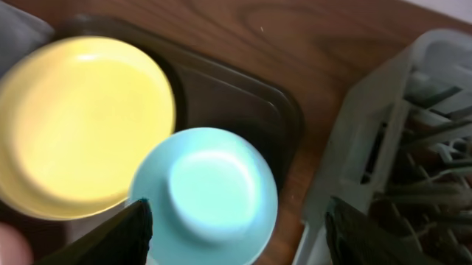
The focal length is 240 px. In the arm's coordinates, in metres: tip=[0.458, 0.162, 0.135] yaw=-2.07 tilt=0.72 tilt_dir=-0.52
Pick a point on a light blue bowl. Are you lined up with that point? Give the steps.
Light blue bowl: at (210, 187)
Spot straight below the gripper: (231, 210)
Gap right in the picture ≈ -0.020 m
Gap up in the picture ≈ 0.021 m
Picture right, in the arm's axes = (cos(yaw), sin(yaw)) = (cos(-2.07), sin(-2.07)) = (-0.479, -0.878)
Picture up, in the arm's axes = (-sin(yaw), cos(yaw)) = (0.878, -0.479)
Move = gap right × picture right + gap up × picture up = -0.020 × (-0.479, -0.878) + 0.021 × (0.878, -0.479) = (0.028, 0.008) m
Goal = tip + move = (0.458, 0.162) + (0.028, 0.008) = (0.486, 0.170) m
Distance to move = √(0.028² + 0.008²) = 0.029 m
Lined up (within 0.02 m)? 0.029 ≥ 0.02, so no
